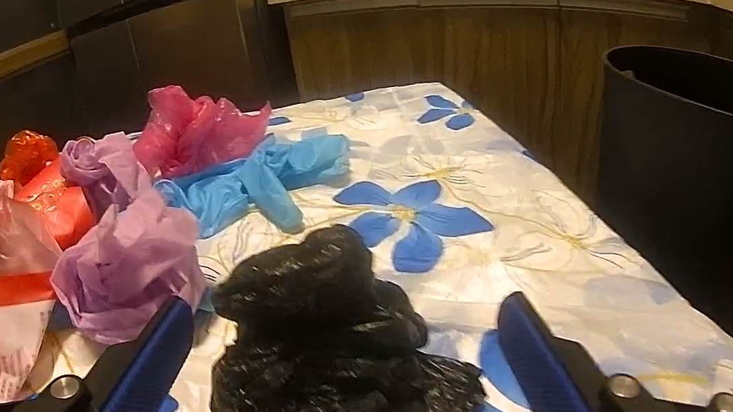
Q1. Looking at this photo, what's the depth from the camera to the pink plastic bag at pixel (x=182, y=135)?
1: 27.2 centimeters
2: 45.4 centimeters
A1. 1

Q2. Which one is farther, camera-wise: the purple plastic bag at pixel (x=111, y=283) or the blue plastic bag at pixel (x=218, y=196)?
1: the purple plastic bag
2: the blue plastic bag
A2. 2

